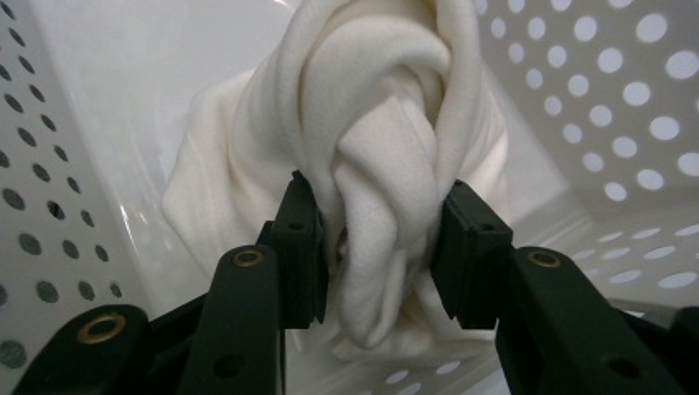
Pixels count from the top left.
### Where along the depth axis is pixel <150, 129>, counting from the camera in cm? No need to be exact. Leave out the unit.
18

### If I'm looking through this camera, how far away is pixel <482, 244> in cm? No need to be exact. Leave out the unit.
8

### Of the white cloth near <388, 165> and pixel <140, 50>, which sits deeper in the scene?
pixel <140, 50>

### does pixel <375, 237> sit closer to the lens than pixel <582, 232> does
yes

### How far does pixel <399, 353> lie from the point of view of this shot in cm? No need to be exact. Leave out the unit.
11

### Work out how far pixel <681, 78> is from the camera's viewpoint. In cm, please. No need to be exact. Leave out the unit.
11

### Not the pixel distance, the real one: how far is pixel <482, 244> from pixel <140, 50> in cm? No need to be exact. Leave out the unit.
19

